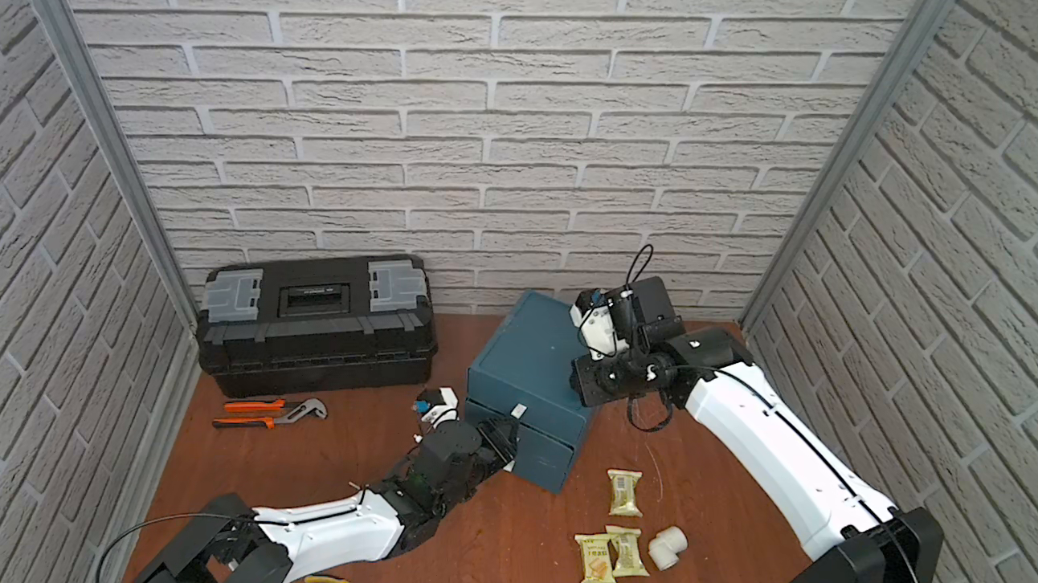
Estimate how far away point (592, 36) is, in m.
0.84
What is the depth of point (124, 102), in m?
0.92
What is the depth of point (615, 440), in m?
1.05
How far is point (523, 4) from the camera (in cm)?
80.7
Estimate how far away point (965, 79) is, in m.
0.76
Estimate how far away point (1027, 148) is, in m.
0.67
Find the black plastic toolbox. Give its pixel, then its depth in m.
(337, 324), 0.988 m
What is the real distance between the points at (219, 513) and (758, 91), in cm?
96.6
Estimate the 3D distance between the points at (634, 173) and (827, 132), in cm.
30.5
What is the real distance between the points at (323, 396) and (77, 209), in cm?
48.8
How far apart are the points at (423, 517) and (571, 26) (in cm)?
71.0
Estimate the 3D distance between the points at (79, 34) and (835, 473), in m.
1.08
